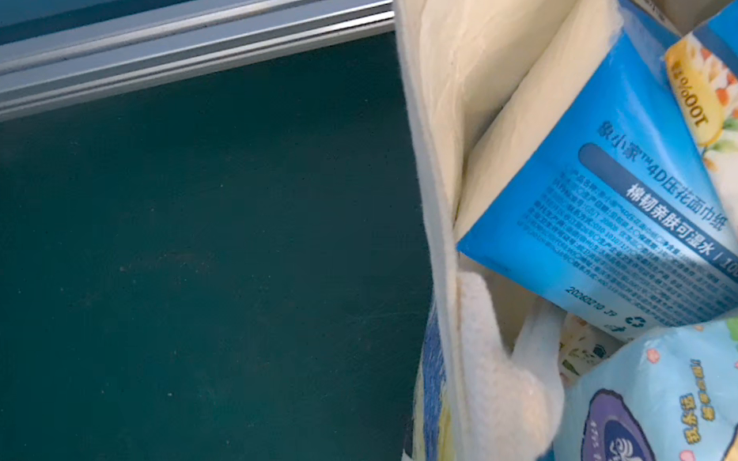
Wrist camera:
What is the depth value of point column 232, row 25 (millimeters)?
390 millimeters
Tell me the distance from the camera to point column 42, row 328. Report lengths in millimeters.
464 millimeters
Point column 291, row 179 and point column 690, row 117: which is further from the camera?
Point column 291, row 179
Where along the depth axis is point column 90, row 329, counting from the camera (millimeters)?
452 millimeters
Estimate the camera's range to point column 198, row 92. Report lengths in millimeters.
448 millimeters
What depth does the camera see point column 310, row 186 at (millimeters)?
413 millimeters
For the log: distance between point column 42, row 328 and point column 198, row 92 (millimeters)?
193 millimeters
